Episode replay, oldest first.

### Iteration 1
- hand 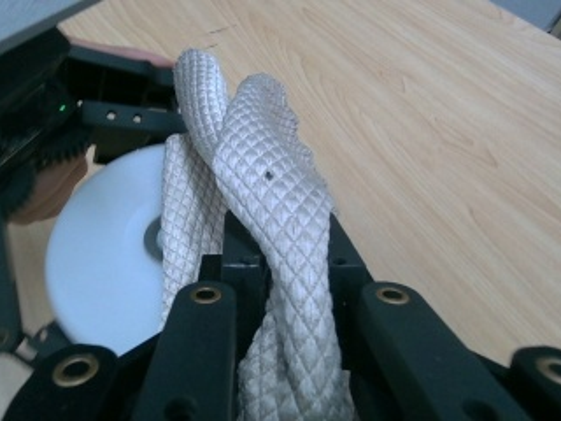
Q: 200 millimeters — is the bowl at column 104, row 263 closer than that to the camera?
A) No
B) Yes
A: B)
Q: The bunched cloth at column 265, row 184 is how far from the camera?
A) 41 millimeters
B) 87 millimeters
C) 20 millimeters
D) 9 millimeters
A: B)
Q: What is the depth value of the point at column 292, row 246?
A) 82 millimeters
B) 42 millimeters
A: A)
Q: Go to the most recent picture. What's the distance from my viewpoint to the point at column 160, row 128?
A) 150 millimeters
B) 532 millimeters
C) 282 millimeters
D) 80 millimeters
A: A)

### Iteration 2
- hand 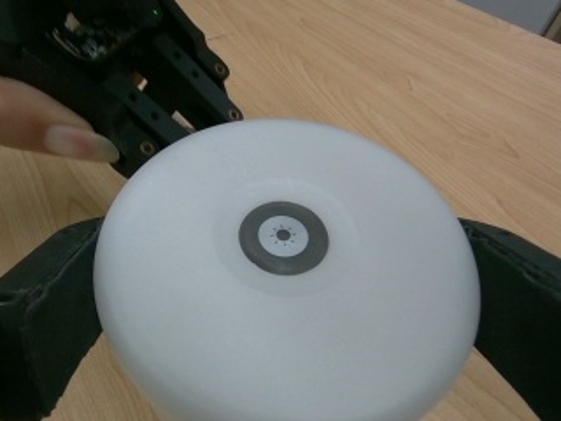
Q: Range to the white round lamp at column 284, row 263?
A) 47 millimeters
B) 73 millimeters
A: B)
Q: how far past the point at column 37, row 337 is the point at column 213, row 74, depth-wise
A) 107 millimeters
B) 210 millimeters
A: A)
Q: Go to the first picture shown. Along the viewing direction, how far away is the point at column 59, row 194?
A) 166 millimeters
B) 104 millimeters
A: A)

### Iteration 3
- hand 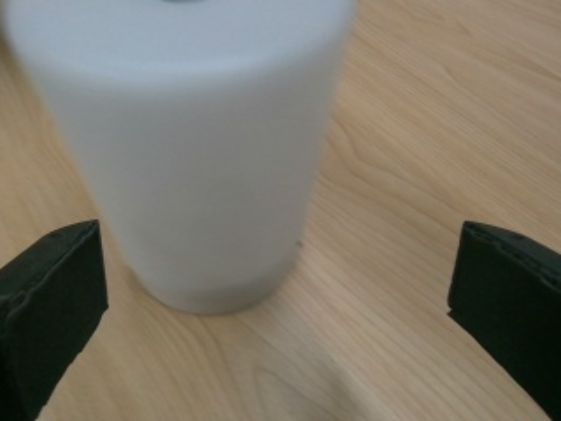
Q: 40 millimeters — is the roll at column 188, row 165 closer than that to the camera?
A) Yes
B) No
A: B)
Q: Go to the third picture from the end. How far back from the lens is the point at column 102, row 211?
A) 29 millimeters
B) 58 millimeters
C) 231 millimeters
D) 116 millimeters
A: D)
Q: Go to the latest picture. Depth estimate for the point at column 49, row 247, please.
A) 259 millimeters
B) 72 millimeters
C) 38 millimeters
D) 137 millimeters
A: B)
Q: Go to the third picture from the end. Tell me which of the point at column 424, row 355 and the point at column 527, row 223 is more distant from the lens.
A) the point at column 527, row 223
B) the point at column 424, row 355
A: A)
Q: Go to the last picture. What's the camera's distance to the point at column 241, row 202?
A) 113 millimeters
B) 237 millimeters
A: A)
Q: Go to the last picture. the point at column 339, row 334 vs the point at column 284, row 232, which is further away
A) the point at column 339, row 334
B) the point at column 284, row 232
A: A)
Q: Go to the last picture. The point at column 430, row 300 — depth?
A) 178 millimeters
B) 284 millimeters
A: A)
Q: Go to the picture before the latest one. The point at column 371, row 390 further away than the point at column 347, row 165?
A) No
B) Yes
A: A)
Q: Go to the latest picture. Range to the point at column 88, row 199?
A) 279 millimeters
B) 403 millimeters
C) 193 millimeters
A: C)
